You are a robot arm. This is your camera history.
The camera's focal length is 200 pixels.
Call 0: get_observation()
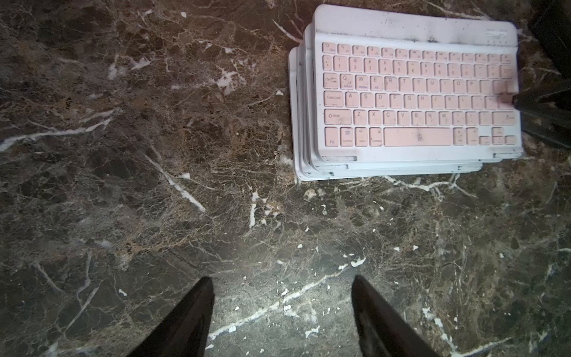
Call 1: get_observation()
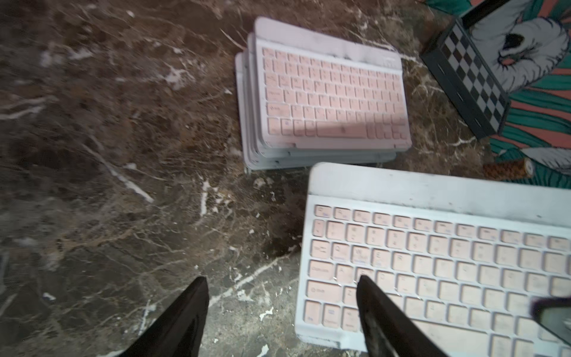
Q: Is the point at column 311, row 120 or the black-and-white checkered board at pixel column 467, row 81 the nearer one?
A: The point at column 311, row 120
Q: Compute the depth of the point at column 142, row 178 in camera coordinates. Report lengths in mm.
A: 224 mm
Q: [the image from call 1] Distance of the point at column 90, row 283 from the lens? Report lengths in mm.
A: 194 mm
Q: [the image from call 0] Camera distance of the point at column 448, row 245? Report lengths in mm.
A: 285 mm
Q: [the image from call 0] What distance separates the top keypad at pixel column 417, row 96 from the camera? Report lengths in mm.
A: 231 mm
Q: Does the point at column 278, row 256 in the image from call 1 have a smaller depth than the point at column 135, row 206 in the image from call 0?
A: No
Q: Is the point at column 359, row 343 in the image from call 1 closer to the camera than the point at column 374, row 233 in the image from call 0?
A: Yes
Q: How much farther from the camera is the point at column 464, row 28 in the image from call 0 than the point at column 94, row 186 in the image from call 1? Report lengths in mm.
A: 36 mm
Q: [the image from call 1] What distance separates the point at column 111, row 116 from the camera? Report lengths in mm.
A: 221 mm
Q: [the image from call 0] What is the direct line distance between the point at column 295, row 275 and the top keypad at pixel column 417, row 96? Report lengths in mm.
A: 243 mm
